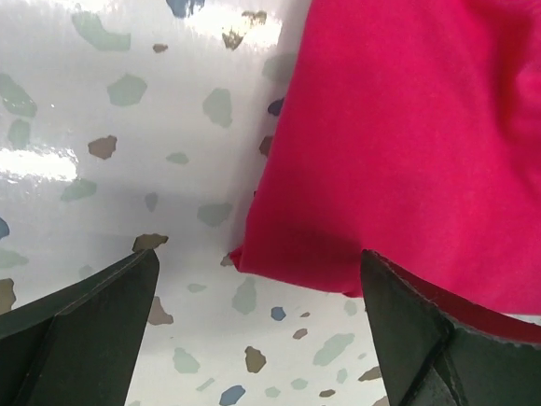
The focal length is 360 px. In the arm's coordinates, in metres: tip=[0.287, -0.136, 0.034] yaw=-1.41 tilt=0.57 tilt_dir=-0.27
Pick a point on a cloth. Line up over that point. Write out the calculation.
Cloth: pixel (419, 151)
Spot straight below the gripper: (251, 243)
Gap right in the picture: about 0.077 m
Gap up in the picture: about 0.038 m
Picture right, in the arm's axes = (cos(yaw), sin(yaw)) = (cos(-1.41), sin(-1.41)) = (0.160, -0.987)
Picture up, in the arm's axes = (-sin(yaw), cos(yaw)) = (0.987, 0.160)
Move = gap right * picture right + gap up * picture up = 0.077 * (0.160, -0.987) + 0.038 * (0.987, 0.160) = (0.050, -0.070) m
Target = tip + move = (0.287, -0.136) + (0.050, -0.070) = (0.337, -0.206) m
Length of the move = sqrt(0.050^2 + (-0.070)^2) = 0.086 m
Lined up to begin with (within 0.02 m)? 0.086 >= 0.02, so no
